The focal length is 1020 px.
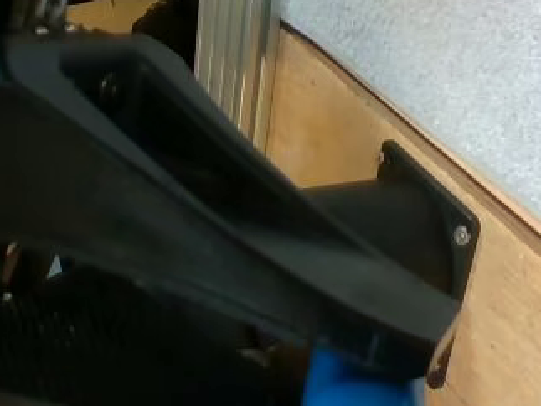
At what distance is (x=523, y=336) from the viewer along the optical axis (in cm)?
40.9

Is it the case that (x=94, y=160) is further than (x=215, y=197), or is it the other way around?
(x=215, y=197)

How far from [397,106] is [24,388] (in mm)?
349

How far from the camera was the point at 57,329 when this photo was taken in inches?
6.46

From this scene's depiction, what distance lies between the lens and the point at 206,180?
0.544ft

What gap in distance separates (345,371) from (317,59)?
423 millimetres

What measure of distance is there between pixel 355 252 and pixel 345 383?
0.103 feet

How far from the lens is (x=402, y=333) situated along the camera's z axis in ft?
0.452

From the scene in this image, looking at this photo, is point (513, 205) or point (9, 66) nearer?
point (9, 66)

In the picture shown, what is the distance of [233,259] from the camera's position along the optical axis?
0.138 meters

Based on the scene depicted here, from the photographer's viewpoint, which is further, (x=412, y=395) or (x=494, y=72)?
(x=494, y=72)

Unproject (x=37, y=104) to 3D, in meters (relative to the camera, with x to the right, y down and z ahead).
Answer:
(-0.030, -0.013, 0.135)

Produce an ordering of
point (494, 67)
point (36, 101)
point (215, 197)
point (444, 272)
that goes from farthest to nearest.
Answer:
point (444, 272) > point (494, 67) > point (215, 197) > point (36, 101)

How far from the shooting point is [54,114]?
0.442 feet

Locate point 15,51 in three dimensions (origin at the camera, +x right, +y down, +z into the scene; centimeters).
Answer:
(-3.5, -2.1, 14.2)

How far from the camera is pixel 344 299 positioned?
0.139 metres

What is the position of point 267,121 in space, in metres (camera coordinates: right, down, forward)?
(-0.002, -0.049, 0.609)

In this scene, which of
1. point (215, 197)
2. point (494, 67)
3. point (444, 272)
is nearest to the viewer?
point (215, 197)

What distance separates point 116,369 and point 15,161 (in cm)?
4.1

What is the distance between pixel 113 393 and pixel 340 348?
0.127ft

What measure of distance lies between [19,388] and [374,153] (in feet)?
1.203

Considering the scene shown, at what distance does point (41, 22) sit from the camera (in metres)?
0.159

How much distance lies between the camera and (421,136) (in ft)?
1.516
